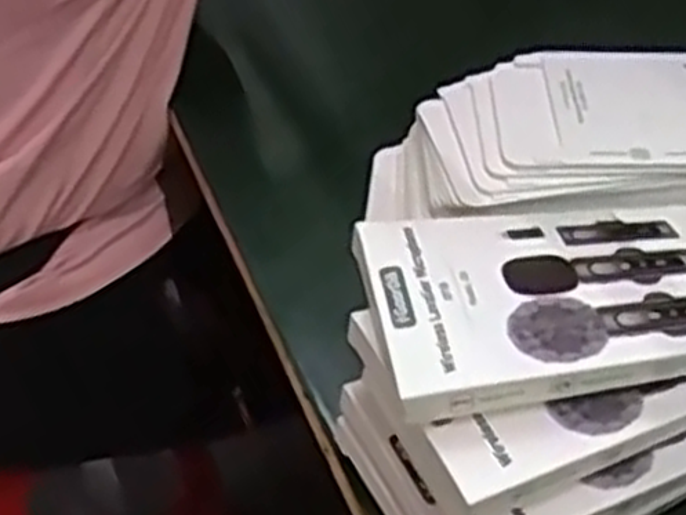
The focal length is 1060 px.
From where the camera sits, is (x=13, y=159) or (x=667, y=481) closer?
(x=667, y=481)

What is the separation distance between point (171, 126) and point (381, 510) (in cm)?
36.6

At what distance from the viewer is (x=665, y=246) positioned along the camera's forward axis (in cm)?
43.7

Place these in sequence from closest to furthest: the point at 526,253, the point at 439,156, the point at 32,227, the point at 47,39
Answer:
1. the point at 526,253
2. the point at 439,156
3. the point at 47,39
4. the point at 32,227

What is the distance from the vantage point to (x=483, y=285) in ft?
1.376

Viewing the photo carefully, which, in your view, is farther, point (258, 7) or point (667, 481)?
point (258, 7)

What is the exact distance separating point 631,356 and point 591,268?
0.169 ft

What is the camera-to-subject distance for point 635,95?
58.8 centimetres

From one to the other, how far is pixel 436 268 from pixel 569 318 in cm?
5.7

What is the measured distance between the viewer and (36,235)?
717mm

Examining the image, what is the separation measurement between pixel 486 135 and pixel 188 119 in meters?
0.238

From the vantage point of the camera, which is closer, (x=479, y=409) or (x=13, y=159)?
(x=479, y=409)

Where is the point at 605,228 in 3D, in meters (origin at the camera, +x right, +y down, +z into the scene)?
(0.111, -0.012, 0.453)

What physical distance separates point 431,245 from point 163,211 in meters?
0.361

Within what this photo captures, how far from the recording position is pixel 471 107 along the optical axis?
1.968 feet

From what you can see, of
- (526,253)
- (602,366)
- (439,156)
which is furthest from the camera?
(439,156)

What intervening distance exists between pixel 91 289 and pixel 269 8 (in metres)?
0.313

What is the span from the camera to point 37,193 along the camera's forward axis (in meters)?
0.687

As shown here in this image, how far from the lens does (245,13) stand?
905mm

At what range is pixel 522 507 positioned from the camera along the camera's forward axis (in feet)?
1.267

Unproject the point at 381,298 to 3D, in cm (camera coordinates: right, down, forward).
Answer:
(1.5, 1.6, 42.0)

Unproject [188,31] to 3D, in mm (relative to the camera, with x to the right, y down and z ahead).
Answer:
(-102, -149, 703)

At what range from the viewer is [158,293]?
774 millimetres
